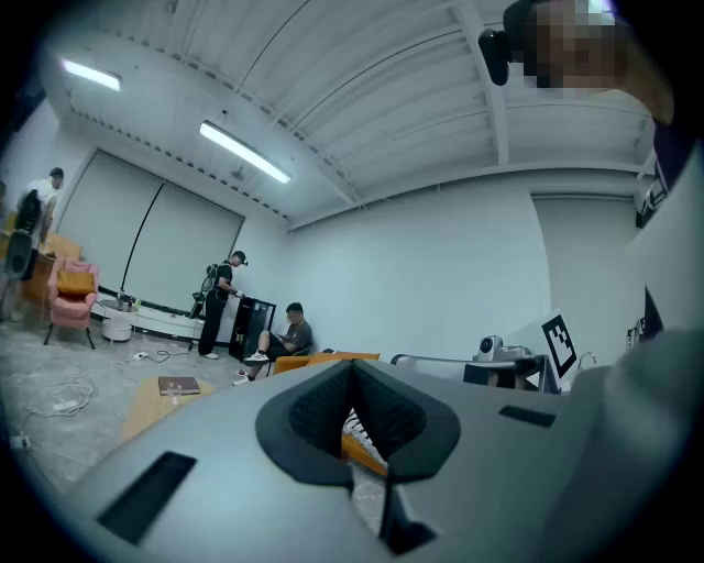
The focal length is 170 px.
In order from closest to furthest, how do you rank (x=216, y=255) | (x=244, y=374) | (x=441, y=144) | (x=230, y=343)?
1. (x=441, y=144)
2. (x=244, y=374)
3. (x=230, y=343)
4. (x=216, y=255)

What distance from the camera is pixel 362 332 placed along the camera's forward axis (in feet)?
6.166

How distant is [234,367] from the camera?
79.03 inches

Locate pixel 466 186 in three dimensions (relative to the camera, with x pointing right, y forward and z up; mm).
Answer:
(1312, 1509, 1044)

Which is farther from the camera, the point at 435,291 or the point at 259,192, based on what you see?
the point at 259,192

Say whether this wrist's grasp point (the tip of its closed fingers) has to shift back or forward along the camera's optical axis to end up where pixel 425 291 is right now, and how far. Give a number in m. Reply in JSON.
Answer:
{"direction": "forward", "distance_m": 1.441}

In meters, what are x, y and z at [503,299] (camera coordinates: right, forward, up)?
(1.249, 1.075, -0.171)

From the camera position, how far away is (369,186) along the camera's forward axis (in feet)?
7.433

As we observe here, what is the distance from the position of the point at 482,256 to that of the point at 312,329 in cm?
230.6

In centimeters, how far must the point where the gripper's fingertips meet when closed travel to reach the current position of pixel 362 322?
187.3

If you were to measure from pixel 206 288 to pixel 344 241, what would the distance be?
2300mm

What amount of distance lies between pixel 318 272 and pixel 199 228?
2.525m

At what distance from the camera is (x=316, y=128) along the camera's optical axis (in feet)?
4.800

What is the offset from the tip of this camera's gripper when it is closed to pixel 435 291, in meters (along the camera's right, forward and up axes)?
(0.801, 1.379, -0.073)

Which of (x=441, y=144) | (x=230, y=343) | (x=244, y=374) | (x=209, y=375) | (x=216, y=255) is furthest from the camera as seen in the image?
(x=216, y=255)

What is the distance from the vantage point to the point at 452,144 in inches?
50.97

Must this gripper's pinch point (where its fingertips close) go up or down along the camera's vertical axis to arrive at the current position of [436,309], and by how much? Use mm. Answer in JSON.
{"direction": "down", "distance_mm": 233}

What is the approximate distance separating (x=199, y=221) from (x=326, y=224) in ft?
8.234

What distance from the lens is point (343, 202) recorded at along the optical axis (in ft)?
8.602

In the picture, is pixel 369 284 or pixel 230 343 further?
pixel 230 343

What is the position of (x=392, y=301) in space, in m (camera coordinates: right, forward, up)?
(0.450, 1.755, -0.249)

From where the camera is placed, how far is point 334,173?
2052 millimetres

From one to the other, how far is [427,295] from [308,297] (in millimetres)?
1864

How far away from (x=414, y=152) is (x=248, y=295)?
11.778 feet

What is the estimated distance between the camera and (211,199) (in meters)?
2.483

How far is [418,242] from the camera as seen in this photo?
1744mm

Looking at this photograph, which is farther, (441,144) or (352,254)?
(352,254)
